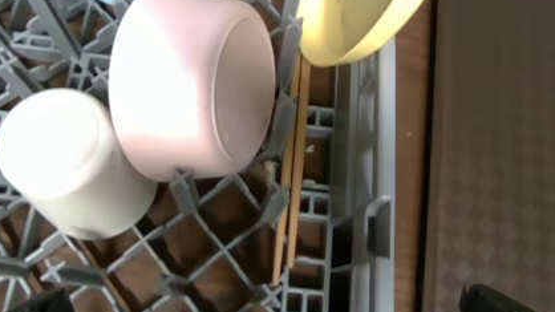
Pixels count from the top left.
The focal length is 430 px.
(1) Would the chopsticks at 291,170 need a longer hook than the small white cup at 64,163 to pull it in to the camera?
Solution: Yes
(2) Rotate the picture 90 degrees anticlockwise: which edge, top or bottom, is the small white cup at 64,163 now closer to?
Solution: Bottom
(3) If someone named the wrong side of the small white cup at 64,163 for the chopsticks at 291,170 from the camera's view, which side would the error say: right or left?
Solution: Left
